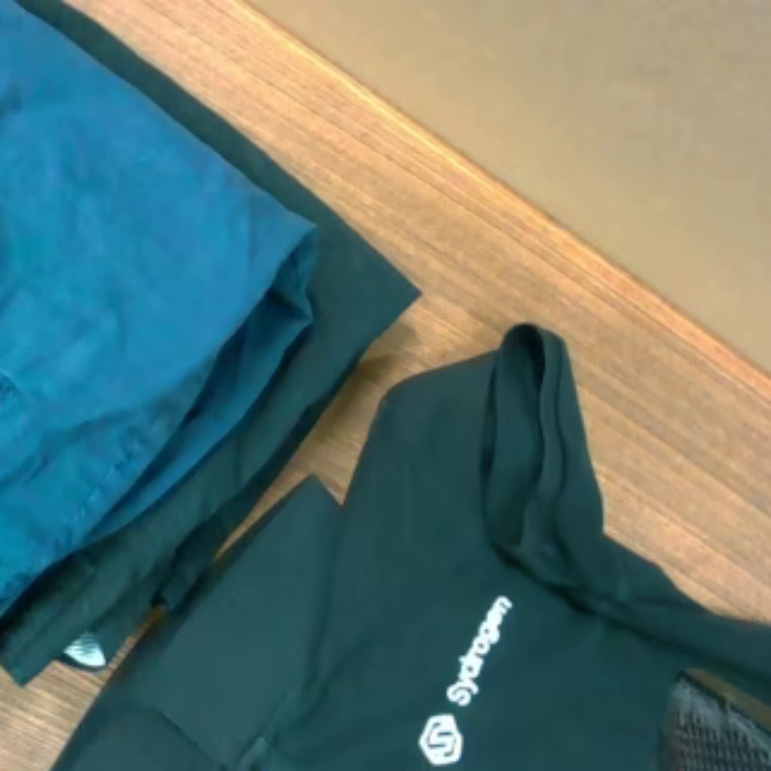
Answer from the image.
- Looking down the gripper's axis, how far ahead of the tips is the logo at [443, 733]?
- 214 mm
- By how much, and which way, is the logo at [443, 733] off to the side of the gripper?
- right: 76 mm
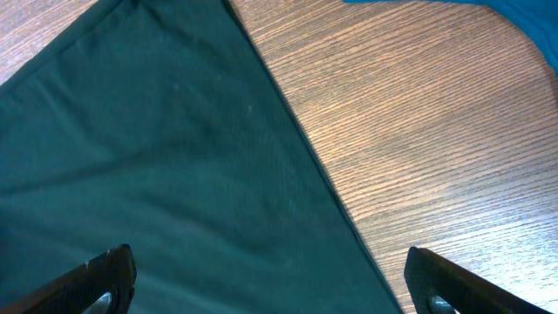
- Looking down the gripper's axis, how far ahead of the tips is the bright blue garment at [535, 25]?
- 130 mm
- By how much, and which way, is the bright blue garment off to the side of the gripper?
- right: 167 mm
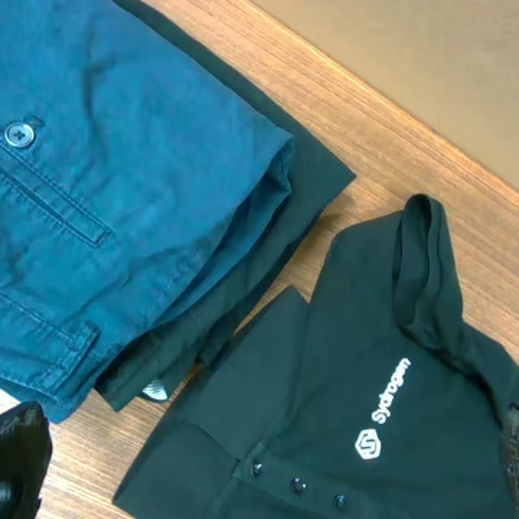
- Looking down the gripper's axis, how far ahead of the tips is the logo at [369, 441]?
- 213 mm
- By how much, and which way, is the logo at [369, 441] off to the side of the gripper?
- right: 76 mm
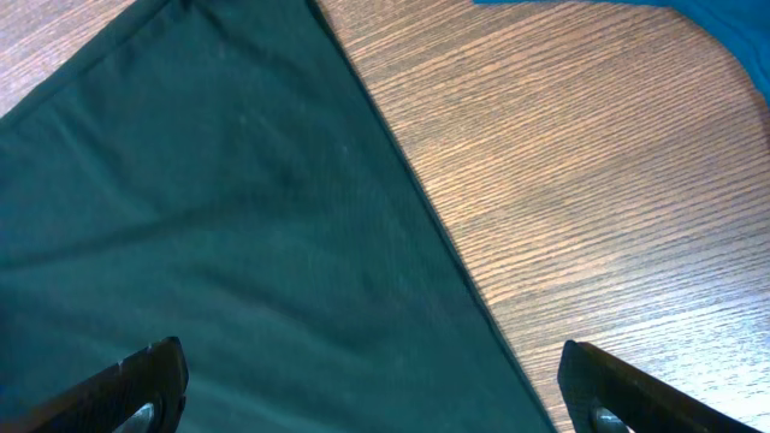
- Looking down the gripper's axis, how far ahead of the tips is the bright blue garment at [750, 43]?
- 127 mm
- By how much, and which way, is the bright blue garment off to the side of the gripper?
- right: 171 mm
